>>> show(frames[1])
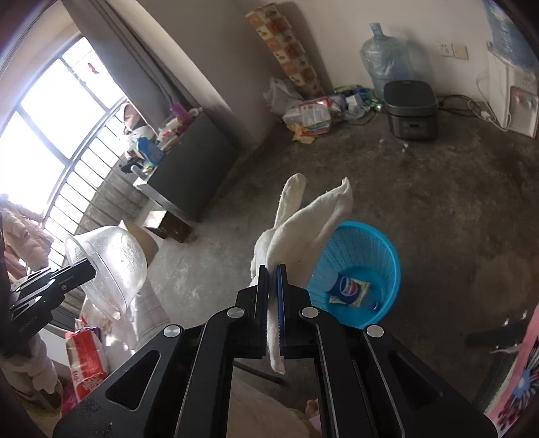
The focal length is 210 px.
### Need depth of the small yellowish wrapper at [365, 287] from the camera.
About 48.8 centimetres.

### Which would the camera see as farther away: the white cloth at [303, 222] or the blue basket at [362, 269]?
The blue basket.

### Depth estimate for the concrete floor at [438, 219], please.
About 51.0 centimetres.

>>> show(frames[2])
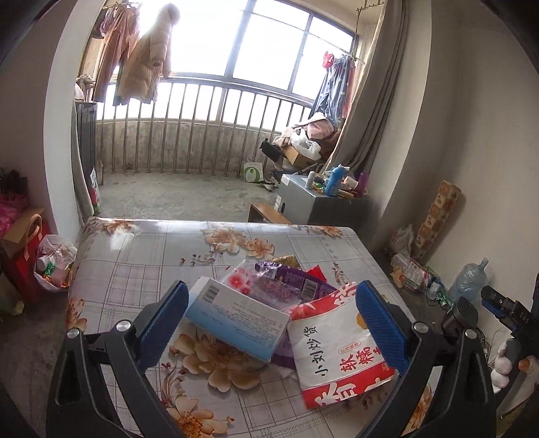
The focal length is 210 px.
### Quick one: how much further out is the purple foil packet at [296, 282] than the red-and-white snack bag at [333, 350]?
About 9.1 centimetres.

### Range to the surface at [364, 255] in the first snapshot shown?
About 47.3 centimetres.

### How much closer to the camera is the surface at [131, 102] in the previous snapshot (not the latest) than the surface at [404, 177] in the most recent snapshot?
30.6 centimetres.

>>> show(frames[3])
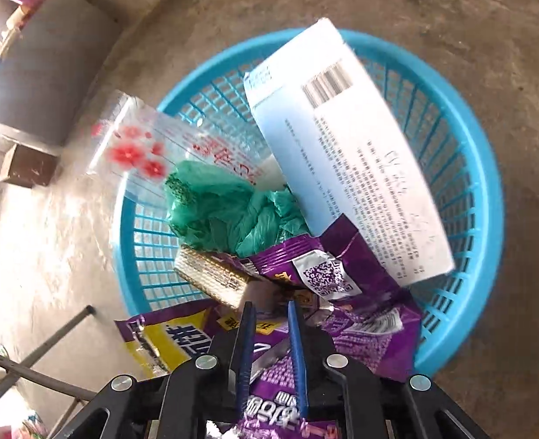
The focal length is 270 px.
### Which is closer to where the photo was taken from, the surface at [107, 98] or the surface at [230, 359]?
The surface at [230, 359].

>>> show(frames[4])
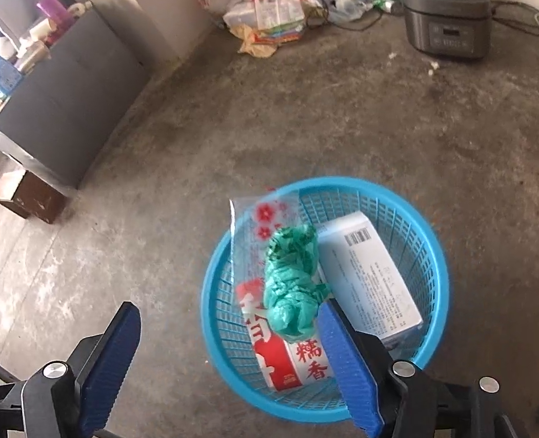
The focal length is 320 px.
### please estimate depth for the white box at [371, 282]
About 27.9 centimetres.

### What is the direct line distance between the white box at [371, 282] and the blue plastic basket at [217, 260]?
About 16.8 centimetres.

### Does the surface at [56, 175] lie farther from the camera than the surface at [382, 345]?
Yes.

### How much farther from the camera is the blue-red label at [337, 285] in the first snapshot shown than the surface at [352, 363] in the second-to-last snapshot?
38.4 centimetres.

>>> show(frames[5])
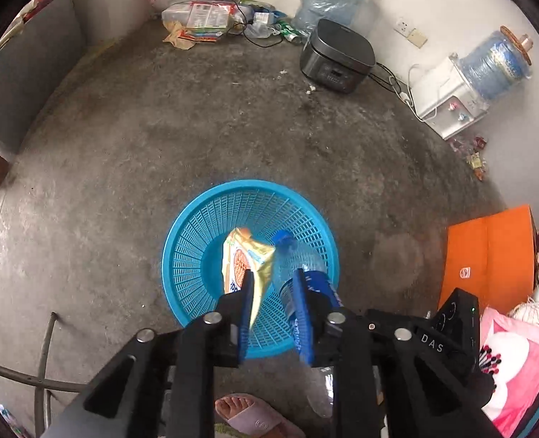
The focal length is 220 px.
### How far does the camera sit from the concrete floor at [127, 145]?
About 47.6 centimetres.

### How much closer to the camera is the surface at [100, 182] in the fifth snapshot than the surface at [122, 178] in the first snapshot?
136.0 centimetres.

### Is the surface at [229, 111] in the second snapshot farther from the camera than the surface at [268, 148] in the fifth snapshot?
Yes.

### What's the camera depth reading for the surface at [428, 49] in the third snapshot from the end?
About 33.1 centimetres.

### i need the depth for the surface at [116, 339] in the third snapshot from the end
About 46.6 centimetres.

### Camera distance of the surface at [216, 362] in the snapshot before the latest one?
About 28.9 centimetres.

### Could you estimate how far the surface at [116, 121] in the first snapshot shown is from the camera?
About 152.7 centimetres.

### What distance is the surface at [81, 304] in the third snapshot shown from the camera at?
About 54.3 centimetres.

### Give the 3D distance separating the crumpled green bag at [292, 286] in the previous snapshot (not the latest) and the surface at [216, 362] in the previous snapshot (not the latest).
About 11.2 centimetres.

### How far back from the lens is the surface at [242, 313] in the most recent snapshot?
About 8.6 centimetres.

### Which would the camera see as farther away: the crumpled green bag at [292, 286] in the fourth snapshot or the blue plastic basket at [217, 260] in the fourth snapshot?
The blue plastic basket.

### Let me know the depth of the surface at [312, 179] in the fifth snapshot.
About 58.6 centimetres.

